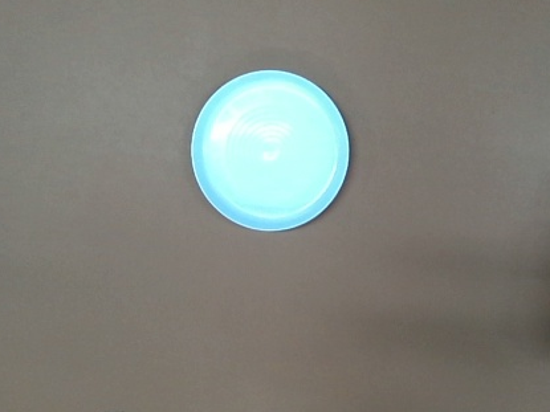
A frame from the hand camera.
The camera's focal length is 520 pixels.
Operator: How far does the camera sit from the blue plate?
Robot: roughly 60.6 cm
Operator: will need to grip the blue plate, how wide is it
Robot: roughly 18.5 cm
